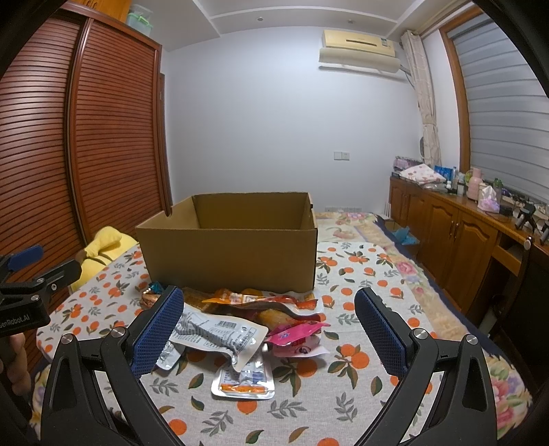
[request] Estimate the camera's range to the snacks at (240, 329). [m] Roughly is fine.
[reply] 0.23 metres.
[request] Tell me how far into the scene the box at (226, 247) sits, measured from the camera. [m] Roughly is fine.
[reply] 0.30 metres.
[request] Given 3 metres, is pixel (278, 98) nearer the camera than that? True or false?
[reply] True.
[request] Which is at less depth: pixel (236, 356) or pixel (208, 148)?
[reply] Pixel (236, 356).
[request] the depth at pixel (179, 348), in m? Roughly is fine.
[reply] 0.22 metres.
